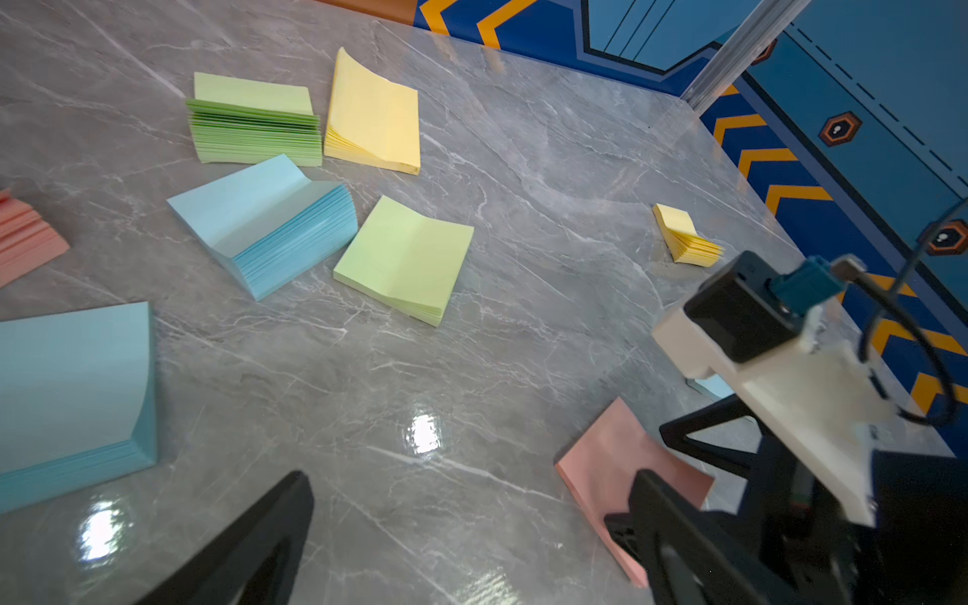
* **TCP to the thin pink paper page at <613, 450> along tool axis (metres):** 0.107
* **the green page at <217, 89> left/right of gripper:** left
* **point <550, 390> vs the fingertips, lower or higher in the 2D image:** higher
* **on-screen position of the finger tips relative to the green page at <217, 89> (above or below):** below
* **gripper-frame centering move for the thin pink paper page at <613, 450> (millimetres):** 100 to the right / 113 down
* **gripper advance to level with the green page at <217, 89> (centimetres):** 22.4
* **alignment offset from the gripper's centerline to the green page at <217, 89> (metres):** 0.188 to the left / 0.103 up
